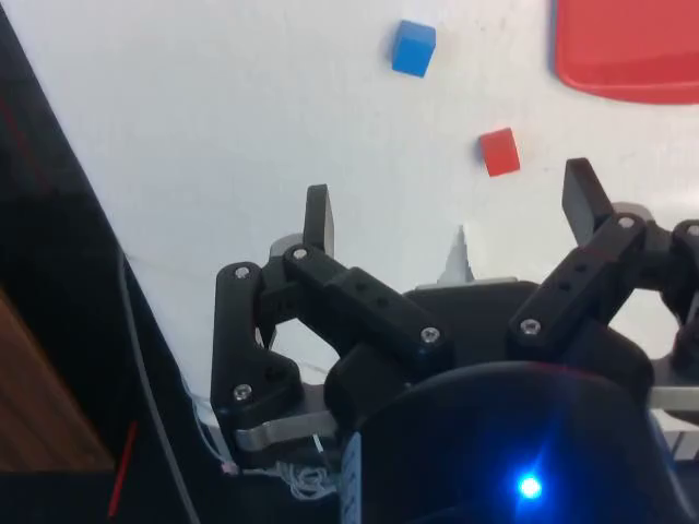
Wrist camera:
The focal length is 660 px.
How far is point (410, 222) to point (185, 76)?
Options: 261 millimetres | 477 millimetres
261 millimetres
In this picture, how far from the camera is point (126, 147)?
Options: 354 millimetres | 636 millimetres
636 millimetres
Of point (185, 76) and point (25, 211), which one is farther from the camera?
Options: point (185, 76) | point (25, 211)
point (25, 211)
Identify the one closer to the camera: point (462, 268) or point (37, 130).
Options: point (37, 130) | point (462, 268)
point (462, 268)
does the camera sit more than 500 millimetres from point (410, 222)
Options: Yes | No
Yes
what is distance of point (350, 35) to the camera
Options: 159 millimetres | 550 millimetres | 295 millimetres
550 millimetres
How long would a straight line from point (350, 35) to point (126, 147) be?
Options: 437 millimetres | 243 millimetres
243 millimetres
